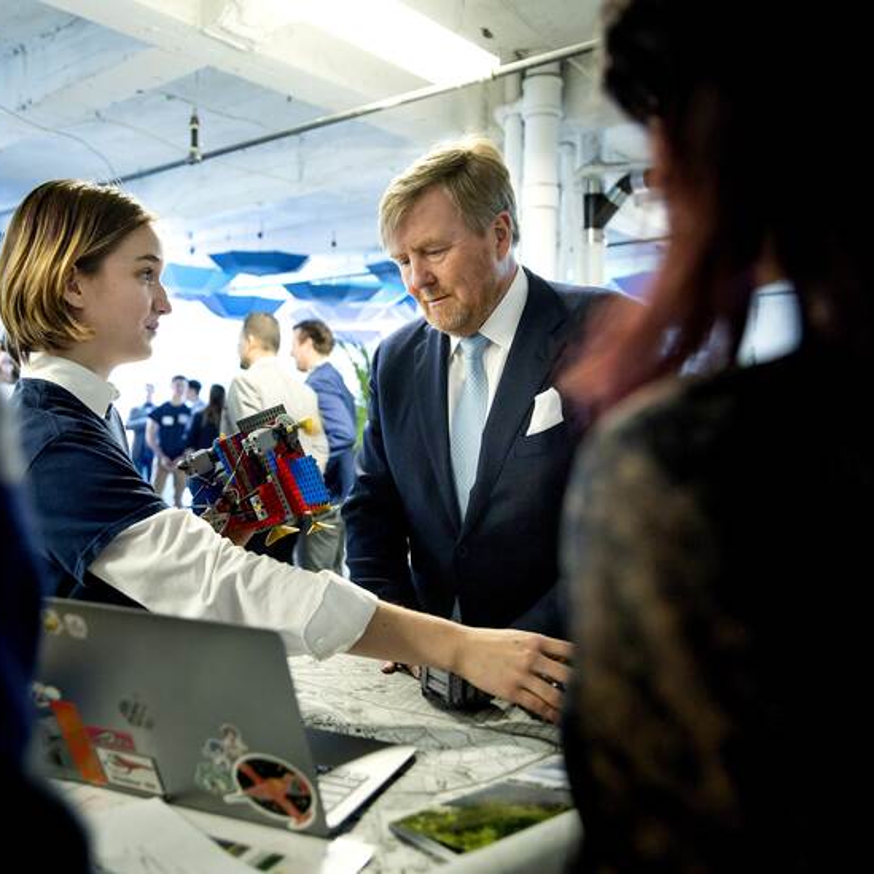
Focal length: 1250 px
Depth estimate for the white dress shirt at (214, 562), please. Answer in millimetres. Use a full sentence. The white dress shirt at (214, 562) sits 1445 millimetres from the camera.
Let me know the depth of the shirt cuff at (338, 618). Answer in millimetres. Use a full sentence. The estimated depth of the shirt cuff at (338, 618) from the camera is 1445 millimetres.
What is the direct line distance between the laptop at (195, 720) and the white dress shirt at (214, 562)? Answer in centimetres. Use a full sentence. The real-world distance between the laptop at (195, 720) and the white dress shirt at (214, 562) is approximately 29 centimetres.
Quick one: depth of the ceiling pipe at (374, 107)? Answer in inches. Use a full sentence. In this image, the depth of the ceiling pipe at (374, 107) is roughly 151 inches.
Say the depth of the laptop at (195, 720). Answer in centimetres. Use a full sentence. The camera is separated from the laptop at (195, 720) by 118 centimetres.
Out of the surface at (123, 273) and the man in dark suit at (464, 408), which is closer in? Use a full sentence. Checking the surface at (123, 273) against the man in dark suit at (464, 408), the one with less depth is the surface at (123, 273).
